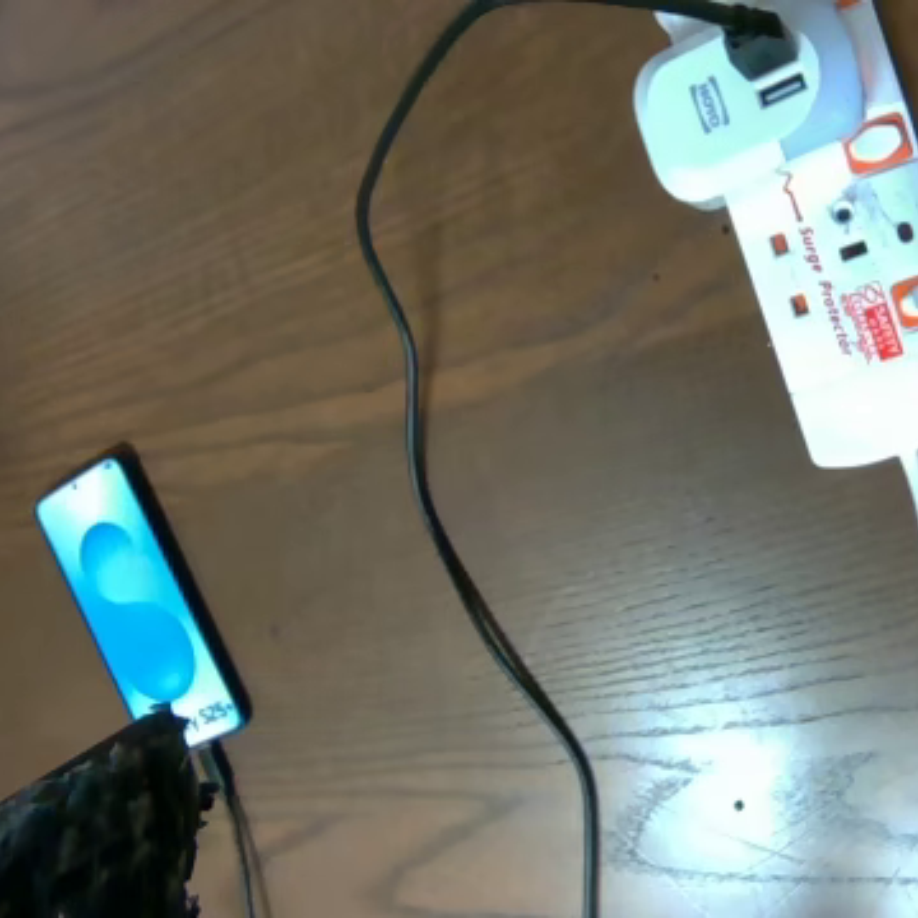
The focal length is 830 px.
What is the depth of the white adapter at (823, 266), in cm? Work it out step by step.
Actual size: about 13.1 cm
Edge pixels: (760, 78), (887, 458)
Apparent size = sqrt((887 - 760)^2 + (458 - 78)^2) = 401 px
Distance = focal length * actual size / apparent size = 830 * 13.1 / 401 = 27.1 cm
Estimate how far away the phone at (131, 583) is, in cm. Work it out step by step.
Actual size: about 15.8 cm
Edge pixels: (78, 470), (205, 740)
Apparent size = sqrt((205 - 78)^2 + (740 - 470)^2) = 298 px
Distance = focal length * actual size / apparent size = 830 * 15.8 / 298 = 44.0 cm
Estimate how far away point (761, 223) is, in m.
0.287
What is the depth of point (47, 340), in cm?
44.0
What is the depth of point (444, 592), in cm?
38.2
